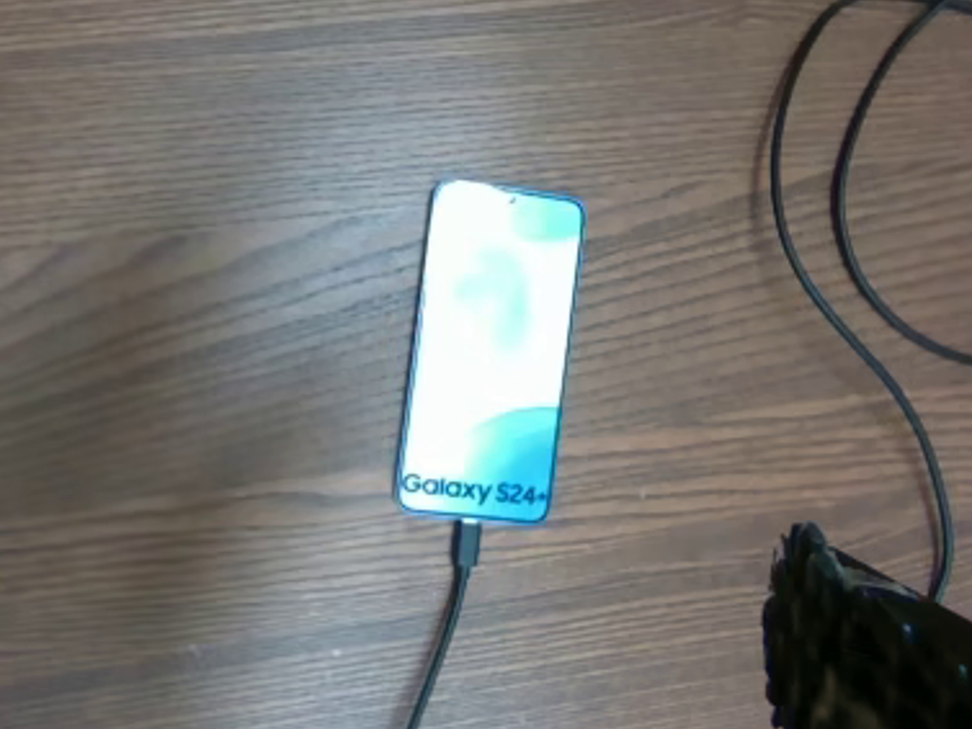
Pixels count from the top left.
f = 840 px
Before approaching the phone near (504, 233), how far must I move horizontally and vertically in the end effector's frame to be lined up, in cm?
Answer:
Right 5.7 cm / down 8.2 cm.
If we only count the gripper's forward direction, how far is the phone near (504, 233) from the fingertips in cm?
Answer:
30.1 cm.
